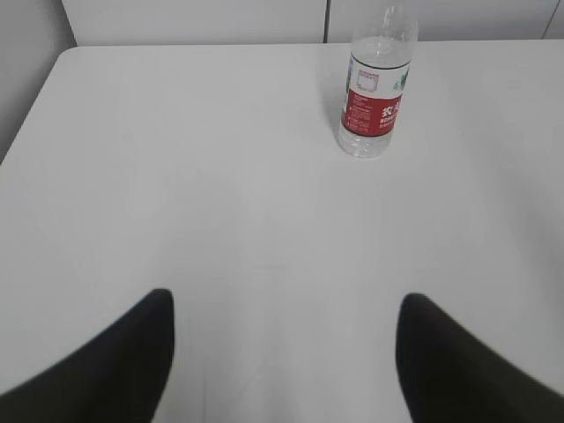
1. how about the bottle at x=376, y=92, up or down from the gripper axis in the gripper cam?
up
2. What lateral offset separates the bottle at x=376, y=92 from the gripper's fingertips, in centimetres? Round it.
9 right
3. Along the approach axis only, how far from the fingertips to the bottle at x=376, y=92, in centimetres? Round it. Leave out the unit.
35
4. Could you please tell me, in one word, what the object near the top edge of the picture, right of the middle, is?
Bottle
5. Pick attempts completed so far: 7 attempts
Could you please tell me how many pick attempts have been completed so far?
So far, 7 attempts have been completed.
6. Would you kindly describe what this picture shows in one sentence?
A clear plastic bottle with a red and white label stands on a white surface, with two blurry dark gripper fingers in the foreground.
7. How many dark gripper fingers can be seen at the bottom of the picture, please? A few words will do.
Two gripper fingers
